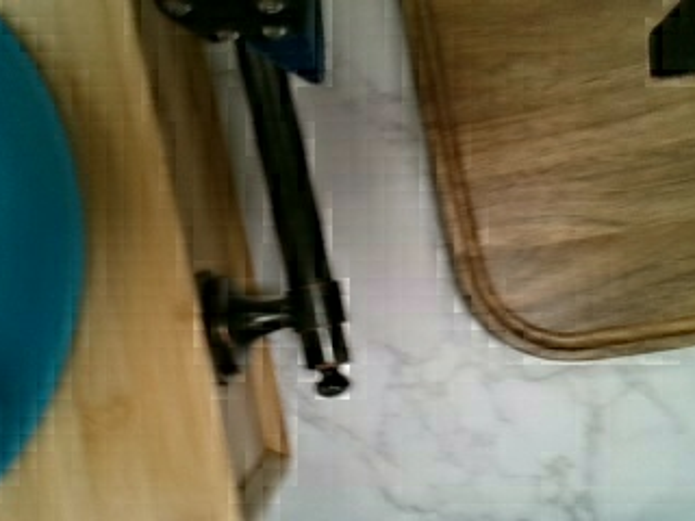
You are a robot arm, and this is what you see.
Can you tell how far the point at (220,94) is from the camera?

38.9 centimetres.

What distance is the point at (142,300) from the camera at?

25.6 centimetres.

I'd like the distance from the camera to the point at (20,443).

23.3 centimetres.

What is the Euclidean distance between the point at (142,300) and the point at (220,94)?

17.3 centimetres.

Which is nearer in depth, the point at (572,200) or the point at (216,402)?

The point at (216,402).

At what distance from the camera does the point at (596,394) appear?

36.8 centimetres.

distance camera the point at (131,296)

25.7 centimetres.

